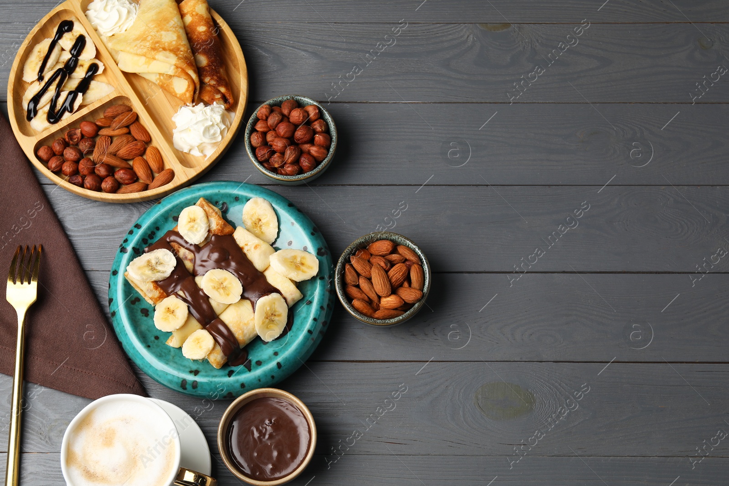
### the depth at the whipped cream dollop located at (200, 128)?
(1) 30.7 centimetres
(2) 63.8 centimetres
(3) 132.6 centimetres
2

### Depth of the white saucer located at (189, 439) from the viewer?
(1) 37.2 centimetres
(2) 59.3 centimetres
2

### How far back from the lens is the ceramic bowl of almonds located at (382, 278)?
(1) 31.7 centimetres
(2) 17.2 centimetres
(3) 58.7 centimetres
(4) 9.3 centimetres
3

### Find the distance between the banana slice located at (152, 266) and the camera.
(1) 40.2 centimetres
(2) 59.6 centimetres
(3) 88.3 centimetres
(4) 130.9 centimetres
2

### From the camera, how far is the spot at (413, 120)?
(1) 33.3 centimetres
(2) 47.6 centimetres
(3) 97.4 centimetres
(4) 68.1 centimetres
4

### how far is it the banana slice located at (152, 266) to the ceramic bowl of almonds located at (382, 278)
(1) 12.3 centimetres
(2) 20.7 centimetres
2

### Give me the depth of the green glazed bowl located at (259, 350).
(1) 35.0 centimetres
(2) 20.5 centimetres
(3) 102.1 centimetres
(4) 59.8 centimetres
4

